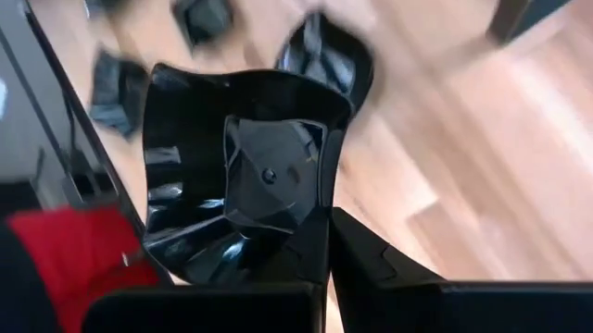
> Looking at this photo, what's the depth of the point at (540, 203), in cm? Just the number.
20.6
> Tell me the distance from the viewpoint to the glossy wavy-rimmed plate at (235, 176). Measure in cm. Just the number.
12.9
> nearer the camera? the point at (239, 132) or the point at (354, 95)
point at (239, 132)
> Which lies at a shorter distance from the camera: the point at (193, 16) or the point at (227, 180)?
point at (227, 180)
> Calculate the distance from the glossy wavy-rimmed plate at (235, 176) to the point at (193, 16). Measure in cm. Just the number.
25.4
